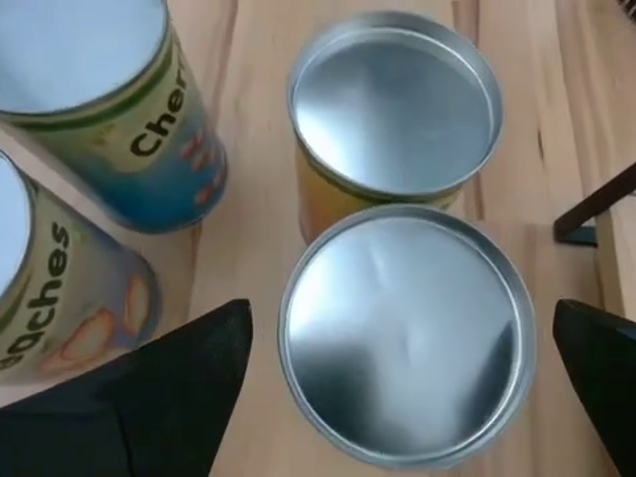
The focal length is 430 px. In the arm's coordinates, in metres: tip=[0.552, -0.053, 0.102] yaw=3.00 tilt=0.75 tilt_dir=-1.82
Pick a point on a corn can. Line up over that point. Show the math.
Corn can: pixel (394, 97)
Going straight down, the gripper lands at: (412, 315)
Offset right in the image: about -0.004 m
Offset up in the image: about 0.068 m
Image right, in the arm's axes = (cos(yaw), sin(yaw)) = (cos(3.00), sin(3.00)) = (-0.990, 0.141)
Image up, in the arm's axes = (-sin(yaw), cos(yaw)) = (-0.141, -0.990)
Move = offset right * image right + offset up * image up = -0.004 * (-0.990, 0.141) + 0.068 * (-0.141, -0.990) = (-0.006, -0.068) m
Target = tip + move = (0.552, -0.053) + (-0.006, -0.068) = (0.546, -0.121) m
Length of the move = sqrt((-0.006)^2 + (-0.068)^2) = 0.068 m
Already lined up (within 0.02 m)? 0.068 >= 0.02, so no
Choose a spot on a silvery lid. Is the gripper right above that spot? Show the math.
Silvery lid: pixel (406, 329)
Going straight down, the gripper lands at: (412, 315)
Offset right in the image: about -0.002 m
Offset up in the image: about -0.003 m
Image right, in the arm's axes = (cos(yaw), sin(yaw)) = (cos(3.00), sin(3.00)) = (-0.990, 0.141)
Image up, in the arm's axes = (-sin(yaw), cos(yaw)) = (-0.141, -0.990)
Move = offset right * image right + offset up * image up = -0.002 * (-0.990, 0.141) + (-0.003) * (-0.141, -0.990) = (0.002, 0.003) m
Target = tip + move = (0.552, -0.053) + (0.002, 0.003) = (0.554, -0.050) m
Length of the move = sqrt(0.002^2 + 0.003^2) = 0.004 m
Lined up (within 0.02 m)? 0.004 < 0.02, so yes
